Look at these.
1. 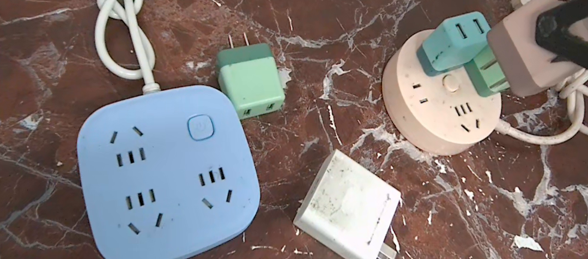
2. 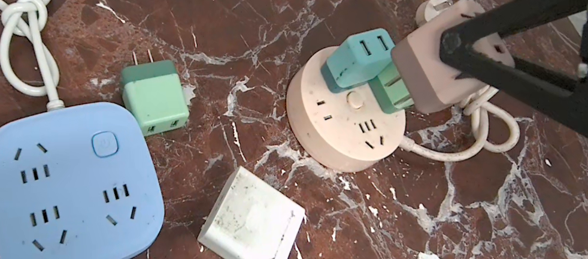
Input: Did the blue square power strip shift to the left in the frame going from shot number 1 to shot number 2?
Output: yes
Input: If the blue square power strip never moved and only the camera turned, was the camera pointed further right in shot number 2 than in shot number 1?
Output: yes
